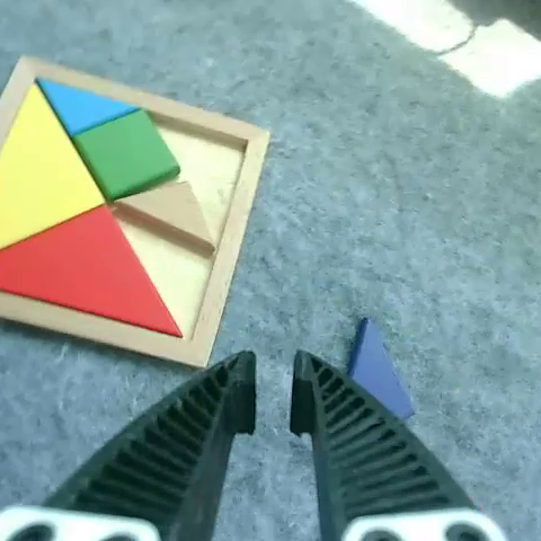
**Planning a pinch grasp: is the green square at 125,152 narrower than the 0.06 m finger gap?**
yes

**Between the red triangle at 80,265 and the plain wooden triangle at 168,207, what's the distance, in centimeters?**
4.5 cm

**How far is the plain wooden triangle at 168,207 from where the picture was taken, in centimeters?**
23.0 cm

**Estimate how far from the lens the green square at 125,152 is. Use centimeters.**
22.9 cm

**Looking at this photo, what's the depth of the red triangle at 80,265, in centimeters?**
21.2 cm

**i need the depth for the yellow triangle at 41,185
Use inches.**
8.6 in

